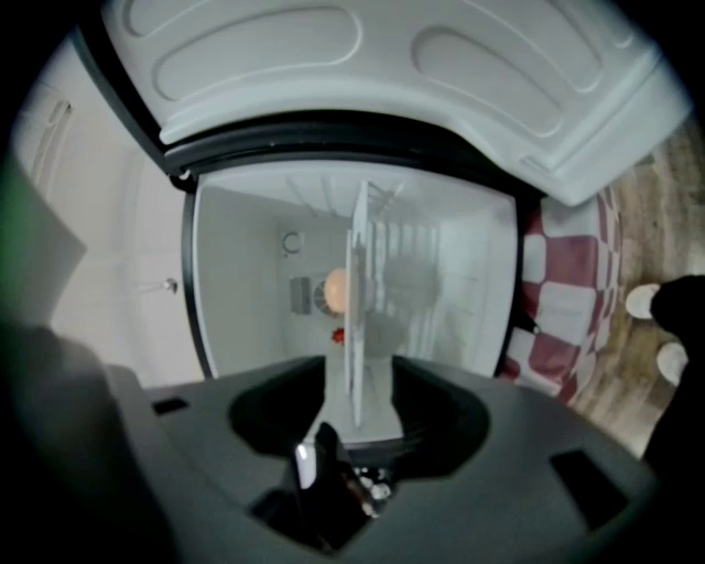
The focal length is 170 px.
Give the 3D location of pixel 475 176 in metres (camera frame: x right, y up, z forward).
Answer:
(0.132, 0.113, 0.143)

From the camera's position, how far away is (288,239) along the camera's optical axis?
34.4cm

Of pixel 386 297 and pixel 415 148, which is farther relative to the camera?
pixel 386 297

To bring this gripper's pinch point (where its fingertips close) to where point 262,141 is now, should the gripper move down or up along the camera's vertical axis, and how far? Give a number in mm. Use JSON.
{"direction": "up", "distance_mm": 157}

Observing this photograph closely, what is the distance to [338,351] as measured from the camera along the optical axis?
0.388 meters

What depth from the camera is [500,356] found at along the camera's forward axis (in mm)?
201

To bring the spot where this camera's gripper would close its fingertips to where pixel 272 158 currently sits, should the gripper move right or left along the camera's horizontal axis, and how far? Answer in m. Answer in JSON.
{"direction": "left", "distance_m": 0.072}

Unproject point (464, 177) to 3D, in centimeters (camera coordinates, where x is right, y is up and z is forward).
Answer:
(12.7, 11.8, 15.6)

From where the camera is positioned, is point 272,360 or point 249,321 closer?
point 249,321

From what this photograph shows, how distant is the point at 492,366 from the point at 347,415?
252 millimetres

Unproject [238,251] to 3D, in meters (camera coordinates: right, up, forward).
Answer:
(-0.177, 0.041, 0.217)

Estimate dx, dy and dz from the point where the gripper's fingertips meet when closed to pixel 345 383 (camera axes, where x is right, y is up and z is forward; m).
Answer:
(-0.016, -0.170, 0.209)

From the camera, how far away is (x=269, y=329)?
1.048ft

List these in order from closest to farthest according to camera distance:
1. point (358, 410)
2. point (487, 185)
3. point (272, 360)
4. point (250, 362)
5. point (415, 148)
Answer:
1. point (415, 148)
2. point (487, 185)
3. point (358, 410)
4. point (250, 362)
5. point (272, 360)

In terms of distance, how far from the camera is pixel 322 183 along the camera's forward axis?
175 mm

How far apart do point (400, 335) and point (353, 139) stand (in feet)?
1.308

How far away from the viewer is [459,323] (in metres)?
0.285

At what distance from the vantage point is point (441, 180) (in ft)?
0.513

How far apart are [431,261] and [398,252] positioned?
0.085 meters

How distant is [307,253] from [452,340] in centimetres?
35.9

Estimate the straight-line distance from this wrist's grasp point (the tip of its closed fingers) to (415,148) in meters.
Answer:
0.166

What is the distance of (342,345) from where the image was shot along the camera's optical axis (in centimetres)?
38.7

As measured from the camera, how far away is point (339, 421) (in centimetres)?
22.2

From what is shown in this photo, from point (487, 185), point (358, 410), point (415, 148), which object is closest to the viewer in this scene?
point (415, 148)

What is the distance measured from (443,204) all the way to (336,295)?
0.204 m

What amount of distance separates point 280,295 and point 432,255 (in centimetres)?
36.8

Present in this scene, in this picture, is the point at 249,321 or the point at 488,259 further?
the point at 249,321
